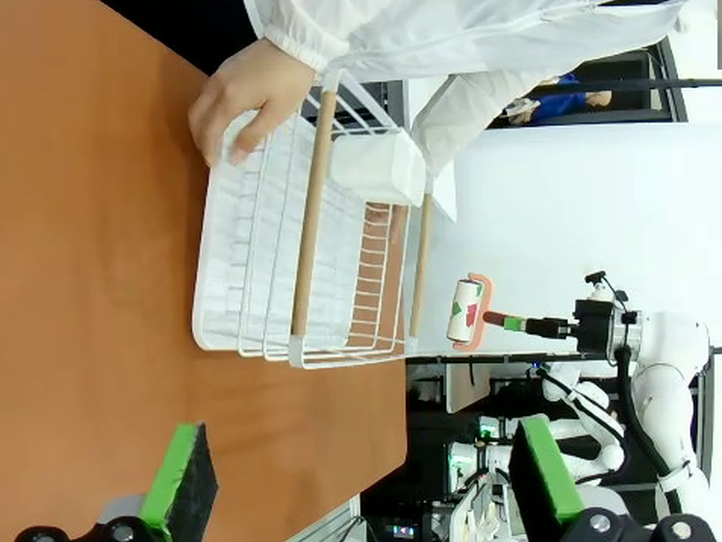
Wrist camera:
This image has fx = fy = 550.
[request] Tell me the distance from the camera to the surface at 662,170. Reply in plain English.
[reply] The depth is 1863 mm.
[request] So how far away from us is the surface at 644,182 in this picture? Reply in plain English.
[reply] 1882 mm, roughly.
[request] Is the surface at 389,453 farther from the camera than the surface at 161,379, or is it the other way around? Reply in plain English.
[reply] That would be the surface at 389,453.
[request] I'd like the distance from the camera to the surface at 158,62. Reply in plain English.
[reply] It's about 537 mm away.
